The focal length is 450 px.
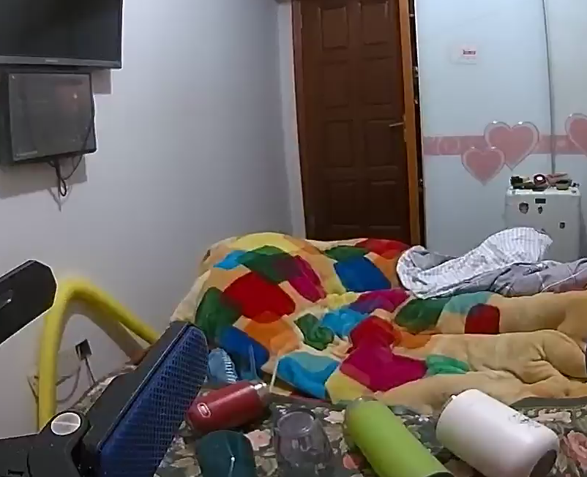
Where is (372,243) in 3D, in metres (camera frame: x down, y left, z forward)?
(0.016, -0.255, 1.460)

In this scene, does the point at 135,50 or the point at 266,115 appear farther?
the point at 266,115

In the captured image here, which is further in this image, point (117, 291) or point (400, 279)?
point (117, 291)

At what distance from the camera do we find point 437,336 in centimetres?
93.5

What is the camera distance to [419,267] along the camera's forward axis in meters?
1.28

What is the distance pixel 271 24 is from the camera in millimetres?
2933

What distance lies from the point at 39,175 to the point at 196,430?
1.19m

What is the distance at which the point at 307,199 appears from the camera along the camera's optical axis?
3.31m

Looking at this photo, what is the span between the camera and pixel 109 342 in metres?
1.71

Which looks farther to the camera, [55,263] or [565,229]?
[565,229]

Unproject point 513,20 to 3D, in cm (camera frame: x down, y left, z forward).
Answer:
(-110.9, -107.7, 190.3)

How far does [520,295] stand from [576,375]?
0.28 metres

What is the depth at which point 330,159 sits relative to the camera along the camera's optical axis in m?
3.16

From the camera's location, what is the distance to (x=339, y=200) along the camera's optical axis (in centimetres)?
321.3

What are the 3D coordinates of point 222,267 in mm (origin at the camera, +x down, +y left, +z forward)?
(78, 192, 1215)

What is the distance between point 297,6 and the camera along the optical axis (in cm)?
296.4

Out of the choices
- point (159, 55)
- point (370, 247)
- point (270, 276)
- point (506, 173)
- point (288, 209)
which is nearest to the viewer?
point (270, 276)

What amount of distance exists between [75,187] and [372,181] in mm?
2051

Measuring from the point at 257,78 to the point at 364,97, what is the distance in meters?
0.74

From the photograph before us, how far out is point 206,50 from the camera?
89.34 inches

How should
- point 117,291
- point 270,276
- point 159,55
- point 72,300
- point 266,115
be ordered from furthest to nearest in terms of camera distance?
point 266,115 > point 159,55 > point 117,291 > point 72,300 > point 270,276

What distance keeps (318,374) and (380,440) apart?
0.40 m

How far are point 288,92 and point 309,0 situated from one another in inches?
27.31
